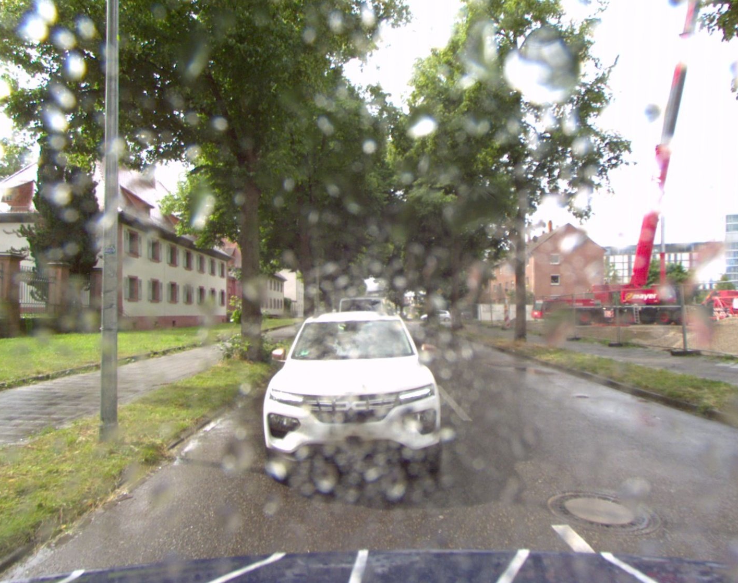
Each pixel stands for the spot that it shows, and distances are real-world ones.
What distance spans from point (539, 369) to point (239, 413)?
27.8 feet

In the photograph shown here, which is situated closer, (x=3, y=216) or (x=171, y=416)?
(x=171, y=416)

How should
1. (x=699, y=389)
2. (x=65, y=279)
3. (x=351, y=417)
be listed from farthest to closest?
(x=65, y=279)
(x=699, y=389)
(x=351, y=417)

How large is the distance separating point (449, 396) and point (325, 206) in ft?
50.5

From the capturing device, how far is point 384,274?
75.5m

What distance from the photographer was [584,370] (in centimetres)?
1126

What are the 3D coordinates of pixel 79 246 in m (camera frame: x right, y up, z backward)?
(-15.43, 2.33, -25.13)

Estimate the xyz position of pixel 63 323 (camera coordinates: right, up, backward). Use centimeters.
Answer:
(-1520, -160, -2336)

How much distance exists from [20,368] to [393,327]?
9.64m

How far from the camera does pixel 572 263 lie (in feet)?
209

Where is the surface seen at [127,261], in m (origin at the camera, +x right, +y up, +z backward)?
(-15.32, 1.83, -29.99)

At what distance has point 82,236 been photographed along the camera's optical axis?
25.3 meters

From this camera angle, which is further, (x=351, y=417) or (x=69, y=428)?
(x=69, y=428)

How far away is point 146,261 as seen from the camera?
32445 millimetres

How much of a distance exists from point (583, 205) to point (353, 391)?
17153mm

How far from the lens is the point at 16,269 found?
20306 millimetres

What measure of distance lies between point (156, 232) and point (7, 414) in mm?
29070

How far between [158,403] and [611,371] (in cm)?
970

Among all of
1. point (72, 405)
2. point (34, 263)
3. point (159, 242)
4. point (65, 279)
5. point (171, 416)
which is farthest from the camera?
point (159, 242)

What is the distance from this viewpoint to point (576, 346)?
17.9m

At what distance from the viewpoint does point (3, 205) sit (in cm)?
2931

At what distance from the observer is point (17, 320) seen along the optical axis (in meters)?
20.3

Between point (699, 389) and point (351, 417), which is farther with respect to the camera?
point (699, 389)
